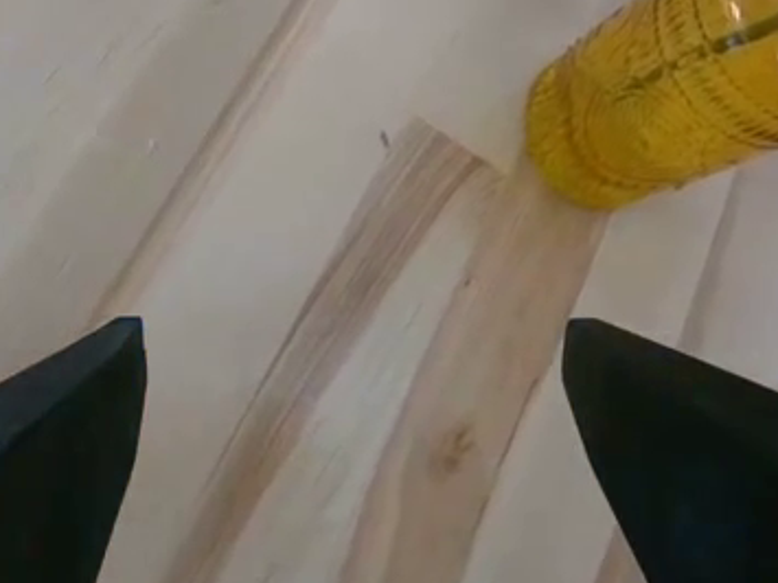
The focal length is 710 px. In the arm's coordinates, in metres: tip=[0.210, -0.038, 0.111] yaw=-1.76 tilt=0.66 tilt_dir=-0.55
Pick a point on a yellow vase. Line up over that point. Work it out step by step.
Yellow vase: pixel (728, 53)
Where the gripper would land: (229, 380)
Gap right in the image ~ 0.114 m
Gap up in the image ~ 0.081 m
Image right, in the arm's axes = (cos(yaw), sin(yaw)) = (cos(-1.76), sin(-1.76)) = (-0.188, -0.982)
Image up, in the arm's axes = (-sin(yaw), cos(yaw)) = (0.982, -0.188)
Move = gap right * image right + gap up * image up = 0.114 * (-0.188, -0.982) + 0.081 * (0.982, -0.188) = (0.058, -0.127) m
New position = tip + move = (0.210, -0.038) + (0.058, -0.127) = (0.268, -0.165) m
Distance to move = sqrt(0.058**2 + (-0.127)**2) = 0.140 m
Lined up to begin with (within 0.02 m)? 0.140 >= 0.02, so no
